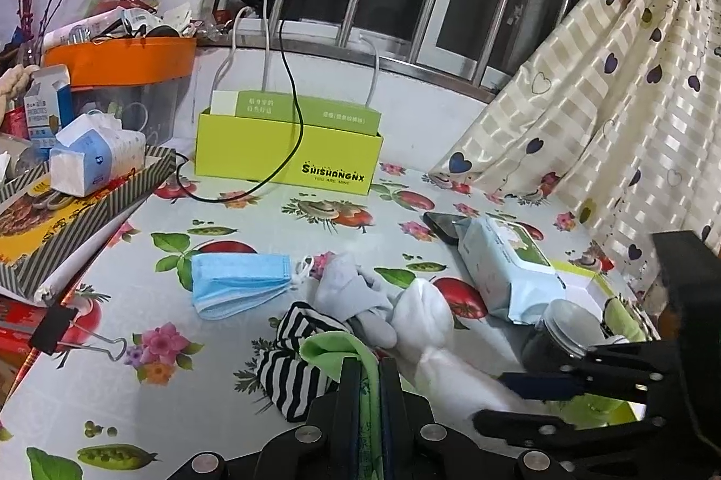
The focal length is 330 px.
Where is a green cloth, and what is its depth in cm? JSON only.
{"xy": [335, 346], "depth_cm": 14.1}
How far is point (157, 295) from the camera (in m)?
0.24
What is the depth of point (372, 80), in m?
0.55
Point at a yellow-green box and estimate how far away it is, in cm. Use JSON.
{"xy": [233, 148], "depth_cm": 41.7}
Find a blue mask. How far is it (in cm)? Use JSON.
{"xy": [230, 282], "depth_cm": 24.6}
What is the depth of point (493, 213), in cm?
61.0
